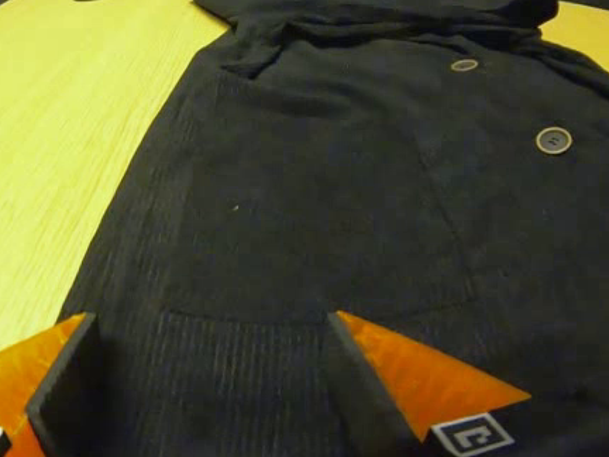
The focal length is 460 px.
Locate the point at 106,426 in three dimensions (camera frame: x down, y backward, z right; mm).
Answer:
(75, -119, -56)

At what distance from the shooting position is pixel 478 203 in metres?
0.201

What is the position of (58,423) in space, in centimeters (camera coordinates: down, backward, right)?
(6.1, -9.2, -5.7)

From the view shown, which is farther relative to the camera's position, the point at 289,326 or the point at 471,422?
the point at 289,326

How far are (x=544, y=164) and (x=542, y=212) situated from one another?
4.3 centimetres

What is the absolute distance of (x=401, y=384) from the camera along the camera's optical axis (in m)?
0.110

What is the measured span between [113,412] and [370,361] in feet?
0.261

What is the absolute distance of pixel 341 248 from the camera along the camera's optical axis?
182 mm

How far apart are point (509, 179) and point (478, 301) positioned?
0.266 feet

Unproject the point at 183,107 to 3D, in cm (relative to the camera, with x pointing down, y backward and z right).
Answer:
(-7.8, -24.1, -6.9)

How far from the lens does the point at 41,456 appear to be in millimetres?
74

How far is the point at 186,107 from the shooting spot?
0.241 metres

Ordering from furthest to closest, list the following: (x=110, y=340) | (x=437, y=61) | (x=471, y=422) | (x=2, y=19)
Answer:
(x=2, y=19) → (x=437, y=61) → (x=110, y=340) → (x=471, y=422)

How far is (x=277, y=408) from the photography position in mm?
133

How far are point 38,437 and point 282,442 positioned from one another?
0.232 ft

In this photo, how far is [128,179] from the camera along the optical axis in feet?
0.646

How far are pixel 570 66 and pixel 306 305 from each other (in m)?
0.315

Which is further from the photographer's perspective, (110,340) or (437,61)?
(437,61)

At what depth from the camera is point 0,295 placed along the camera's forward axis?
14.5cm

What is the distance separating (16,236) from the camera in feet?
0.546

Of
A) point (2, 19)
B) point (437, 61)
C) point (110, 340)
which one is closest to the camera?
point (110, 340)

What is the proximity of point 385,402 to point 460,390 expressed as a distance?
2.0cm

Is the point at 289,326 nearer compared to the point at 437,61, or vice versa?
the point at 289,326
